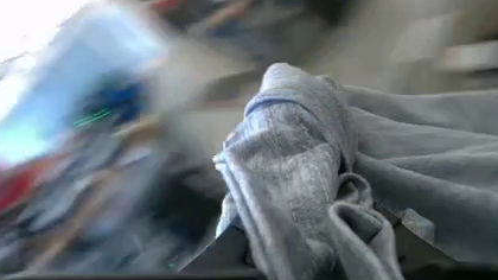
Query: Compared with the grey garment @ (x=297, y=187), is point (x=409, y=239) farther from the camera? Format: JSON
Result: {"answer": false}
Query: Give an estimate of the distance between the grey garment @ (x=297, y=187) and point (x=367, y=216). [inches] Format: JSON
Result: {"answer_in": 0.9}
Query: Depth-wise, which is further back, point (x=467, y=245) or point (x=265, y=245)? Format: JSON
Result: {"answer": "point (x=467, y=245)"}
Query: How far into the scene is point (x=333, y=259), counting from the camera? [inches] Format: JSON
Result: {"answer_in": 3.0}
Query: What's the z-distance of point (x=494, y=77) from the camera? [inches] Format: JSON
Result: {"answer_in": 20.9}
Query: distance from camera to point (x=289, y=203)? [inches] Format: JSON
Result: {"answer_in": 3.5}
